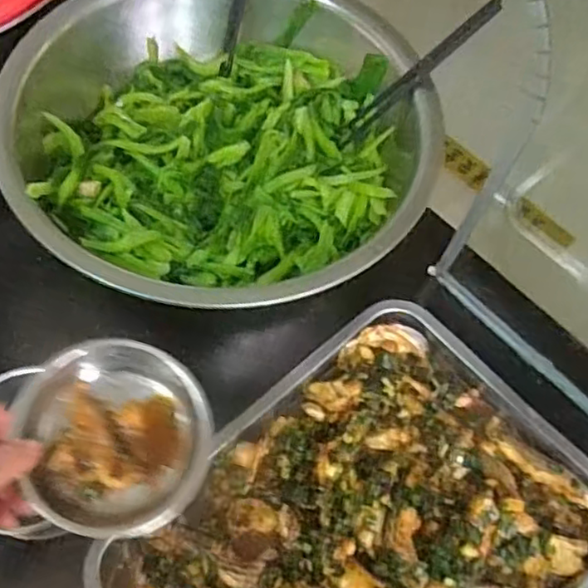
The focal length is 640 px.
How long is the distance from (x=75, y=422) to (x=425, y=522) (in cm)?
30.6

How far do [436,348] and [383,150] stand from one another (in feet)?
0.779

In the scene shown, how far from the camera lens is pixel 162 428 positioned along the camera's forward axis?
0.466m

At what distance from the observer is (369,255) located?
56.0 centimetres

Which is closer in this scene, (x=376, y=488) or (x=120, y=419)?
(x=120, y=419)

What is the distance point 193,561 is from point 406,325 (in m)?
0.296

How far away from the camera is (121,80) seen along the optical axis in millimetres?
762

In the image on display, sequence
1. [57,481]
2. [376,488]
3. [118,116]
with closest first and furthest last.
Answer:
1. [57,481]
2. [376,488]
3. [118,116]

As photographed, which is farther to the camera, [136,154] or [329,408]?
[136,154]

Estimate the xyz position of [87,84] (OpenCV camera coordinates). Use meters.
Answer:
(-0.241, -0.244, 0.729)

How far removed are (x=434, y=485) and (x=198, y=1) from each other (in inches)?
22.87

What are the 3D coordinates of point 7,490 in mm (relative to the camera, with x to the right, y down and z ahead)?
(-193, 133, 409)

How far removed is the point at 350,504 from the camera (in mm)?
543

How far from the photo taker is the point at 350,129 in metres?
0.717

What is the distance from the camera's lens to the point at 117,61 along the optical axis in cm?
75.5

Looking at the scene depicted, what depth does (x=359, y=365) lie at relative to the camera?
0.610 metres

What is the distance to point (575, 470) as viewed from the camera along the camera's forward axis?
58.6 centimetres

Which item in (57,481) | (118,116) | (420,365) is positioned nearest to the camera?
(57,481)

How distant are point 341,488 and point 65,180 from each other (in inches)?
15.30

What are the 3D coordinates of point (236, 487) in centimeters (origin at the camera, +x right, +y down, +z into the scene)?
(-5.0, 16.7, 54.0)

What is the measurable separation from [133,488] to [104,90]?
19.27 inches

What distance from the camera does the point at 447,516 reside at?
552 mm

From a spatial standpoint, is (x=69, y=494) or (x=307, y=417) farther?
(x=307, y=417)
